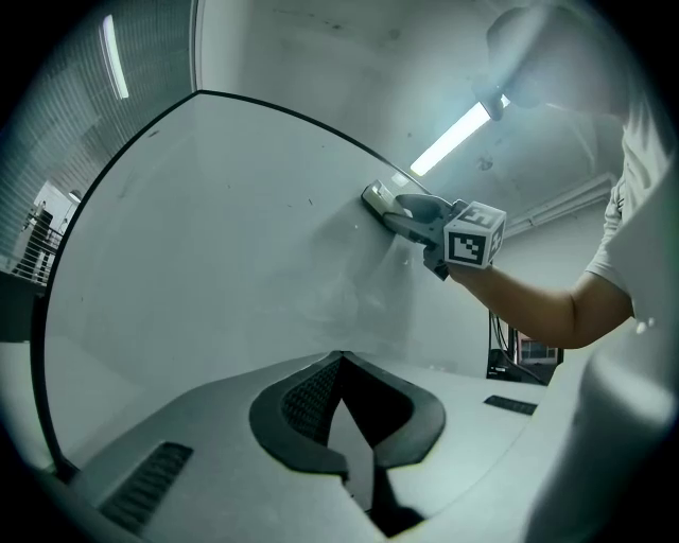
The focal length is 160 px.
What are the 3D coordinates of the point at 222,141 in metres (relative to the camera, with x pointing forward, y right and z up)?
(0.202, -0.214, 0.237)

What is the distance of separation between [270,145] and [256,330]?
12.61 inches

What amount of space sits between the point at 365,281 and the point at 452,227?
0.505ft

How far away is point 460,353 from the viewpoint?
1.162 ft

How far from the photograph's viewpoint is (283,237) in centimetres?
21.8

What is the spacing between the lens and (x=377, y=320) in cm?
25.3

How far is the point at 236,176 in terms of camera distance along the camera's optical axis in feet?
0.669

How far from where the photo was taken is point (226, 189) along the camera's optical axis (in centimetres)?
19.3

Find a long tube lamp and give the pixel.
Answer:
[456, 137]

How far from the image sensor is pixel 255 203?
21.0 cm

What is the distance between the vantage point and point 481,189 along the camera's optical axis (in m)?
1.624

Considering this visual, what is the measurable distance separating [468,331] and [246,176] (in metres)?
0.660

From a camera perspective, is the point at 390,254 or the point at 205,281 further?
the point at 390,254

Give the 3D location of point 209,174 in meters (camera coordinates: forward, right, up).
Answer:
(0.185, -0.202, 0.152)

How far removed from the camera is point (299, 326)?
0.651 ft

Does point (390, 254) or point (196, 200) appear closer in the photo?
point (196, 200)

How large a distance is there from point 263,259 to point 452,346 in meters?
0.461

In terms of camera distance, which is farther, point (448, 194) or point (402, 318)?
point (448, 194)
